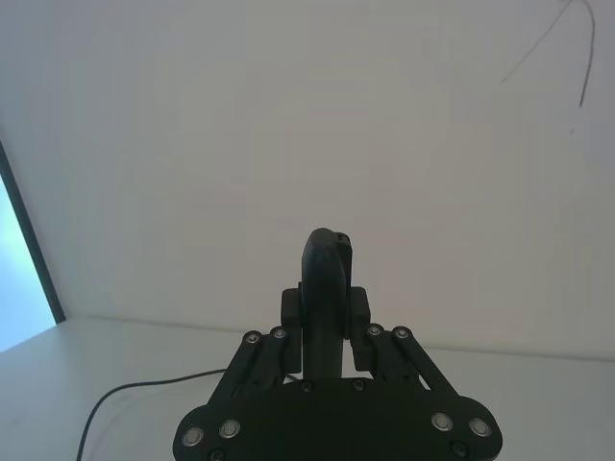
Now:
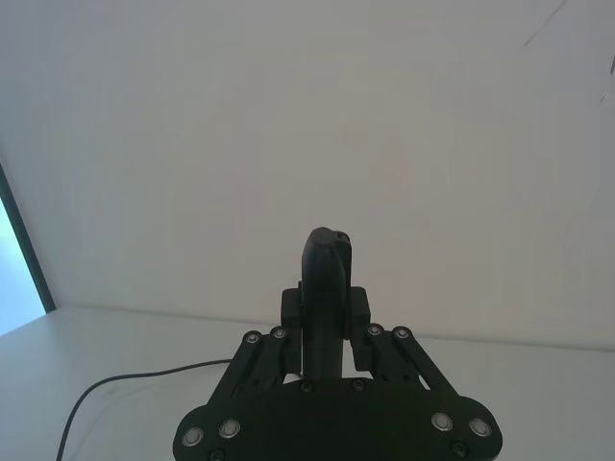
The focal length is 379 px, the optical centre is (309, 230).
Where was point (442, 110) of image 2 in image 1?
[429, 136]
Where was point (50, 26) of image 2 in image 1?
[64, 55]
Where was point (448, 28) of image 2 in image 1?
[433, 62]
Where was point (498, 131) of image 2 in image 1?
[481, 155]
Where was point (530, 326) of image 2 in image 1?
[515, 334]
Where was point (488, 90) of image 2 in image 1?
[471, 119]
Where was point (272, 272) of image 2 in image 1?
[273, 284]
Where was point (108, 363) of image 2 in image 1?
[118, 372]
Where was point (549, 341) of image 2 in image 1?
[533, 349]
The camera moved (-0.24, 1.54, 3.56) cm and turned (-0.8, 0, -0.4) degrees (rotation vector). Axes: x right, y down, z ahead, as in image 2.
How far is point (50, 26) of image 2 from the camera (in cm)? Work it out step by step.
Match in image 1: (64, 55)
Lens distortion: small
With the camera's turn undone = (64, 55) rotated by (0.8, 0, 0.4) degrees = (64, 47)
Shift in y = 47 − 26 = 21 px
Pixels from centre = 47 − 230 = -183 px
Depth = (focal length × move down − pixels from centre × move ahead) / shift = (379 × 1.54 − (-183) × 3.56) / 21 = (583.66 − (-651.48)) / 21 = 1235.14 / 21 = 58.8 cm
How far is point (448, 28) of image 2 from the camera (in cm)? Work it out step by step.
Match in image 1: (433, 62)
Lens distortion: small
With the camera's turn undone = (433, 62) rotated by (0.8, 0, 0.4) degrees = (435, 57)
Shift in y = 57 − 28 = 29 px
Pixels from centre = 57 − 230 = -173 px
Depth = (focal length × move down − pixels from centre × move ahead) / shift = (379 × 1.54 − (-173) × 3.56) / 29 = (583.66 − (-615.88)) / 29 = 1199.54 / 29 = 41.4 cm
